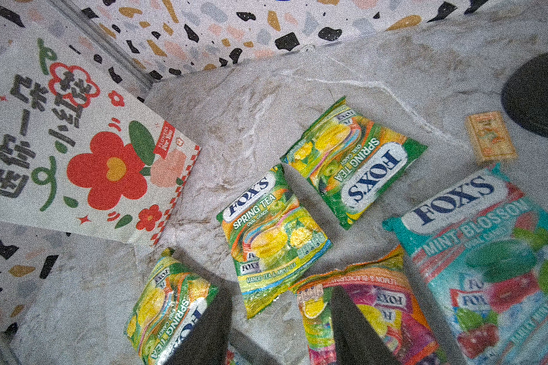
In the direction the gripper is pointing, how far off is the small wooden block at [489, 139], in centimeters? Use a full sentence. The small wooden block at [489, 139] lies ahead of the gripper tips, along the gripper axis, by 16.2 cm.
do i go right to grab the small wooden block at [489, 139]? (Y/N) Y
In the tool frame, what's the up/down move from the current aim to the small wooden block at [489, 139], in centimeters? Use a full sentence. In the eye-in-hand camera, the up/down gap between the gripper's aim and the small wooden block at [489, 139] is 2.3 cm up.
